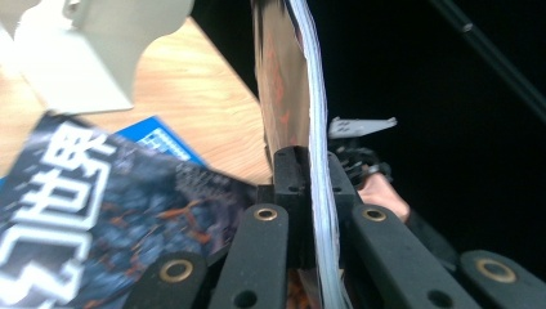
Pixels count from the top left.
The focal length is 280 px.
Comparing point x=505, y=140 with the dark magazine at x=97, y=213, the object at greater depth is point x=505, y=140.
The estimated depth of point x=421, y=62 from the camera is 1.000 meters.
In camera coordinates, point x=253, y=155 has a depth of 0.460 meters.
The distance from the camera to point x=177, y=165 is 0.265 meters.
